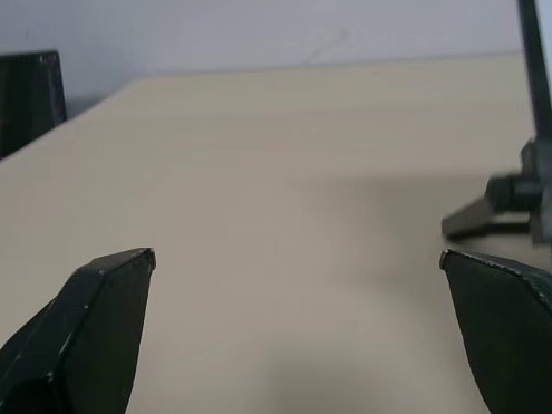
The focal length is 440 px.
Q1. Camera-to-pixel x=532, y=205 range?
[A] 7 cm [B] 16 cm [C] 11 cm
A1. [B]

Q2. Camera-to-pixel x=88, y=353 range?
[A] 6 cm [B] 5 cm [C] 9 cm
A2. [A]

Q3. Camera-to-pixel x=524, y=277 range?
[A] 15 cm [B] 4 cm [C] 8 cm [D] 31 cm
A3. [C]

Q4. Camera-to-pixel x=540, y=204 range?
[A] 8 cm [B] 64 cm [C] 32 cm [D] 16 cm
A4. [D]

